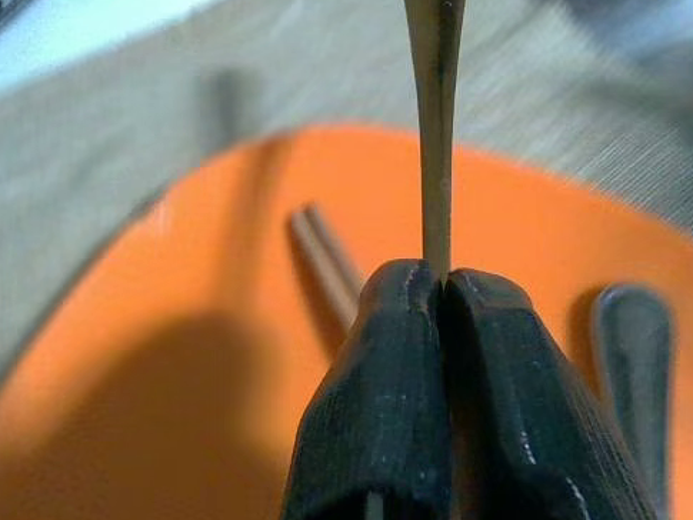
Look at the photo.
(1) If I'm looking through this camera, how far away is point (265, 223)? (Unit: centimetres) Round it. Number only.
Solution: 18
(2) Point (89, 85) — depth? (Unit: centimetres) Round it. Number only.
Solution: 22
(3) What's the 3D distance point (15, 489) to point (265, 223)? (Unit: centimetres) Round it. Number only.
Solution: 9
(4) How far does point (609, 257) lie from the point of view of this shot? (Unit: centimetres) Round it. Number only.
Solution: 16
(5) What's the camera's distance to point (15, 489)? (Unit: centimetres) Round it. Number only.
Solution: 14
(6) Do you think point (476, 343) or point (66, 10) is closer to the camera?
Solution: point (476, 343)
